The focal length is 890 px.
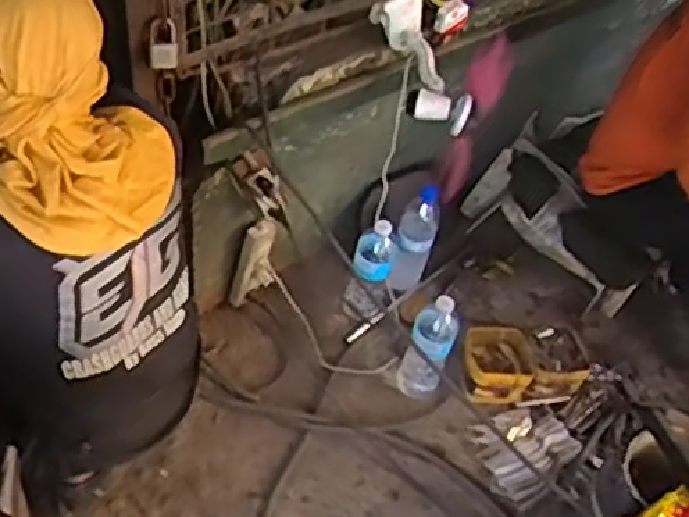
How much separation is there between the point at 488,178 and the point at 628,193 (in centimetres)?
37.2

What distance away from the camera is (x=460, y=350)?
1.732m

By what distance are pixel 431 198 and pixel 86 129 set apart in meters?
0.749

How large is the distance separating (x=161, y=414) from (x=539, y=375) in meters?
0.759

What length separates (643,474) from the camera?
4.681 feet

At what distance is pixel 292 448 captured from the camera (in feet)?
5.463

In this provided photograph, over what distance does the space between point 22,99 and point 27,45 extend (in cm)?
6.3

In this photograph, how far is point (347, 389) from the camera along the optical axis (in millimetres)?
1743

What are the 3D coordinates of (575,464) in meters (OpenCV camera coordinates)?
(0.428, 0.382, 1.661)

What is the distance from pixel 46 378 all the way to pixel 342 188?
794 millimetres

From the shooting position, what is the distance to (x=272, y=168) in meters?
1.497

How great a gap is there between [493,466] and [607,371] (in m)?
0.332

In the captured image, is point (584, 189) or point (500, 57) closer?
point (500, 57)

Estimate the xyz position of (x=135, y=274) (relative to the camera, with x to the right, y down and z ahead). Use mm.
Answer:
(-279, 21, 1170)

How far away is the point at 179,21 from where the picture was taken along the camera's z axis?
4.240ft

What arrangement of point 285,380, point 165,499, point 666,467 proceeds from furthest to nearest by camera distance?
point 285,380 → point 165,499 → point 666,467

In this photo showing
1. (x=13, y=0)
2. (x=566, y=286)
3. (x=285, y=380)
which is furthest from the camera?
(x=566, y=286)

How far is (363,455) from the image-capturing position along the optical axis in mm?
1661

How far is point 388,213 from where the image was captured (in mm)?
1820

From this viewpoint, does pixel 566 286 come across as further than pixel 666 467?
Yes

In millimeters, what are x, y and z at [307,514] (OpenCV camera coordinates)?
(-66, 458, 1580)

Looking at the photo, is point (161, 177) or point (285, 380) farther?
point (285, 380)

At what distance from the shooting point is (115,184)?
3.570 ft
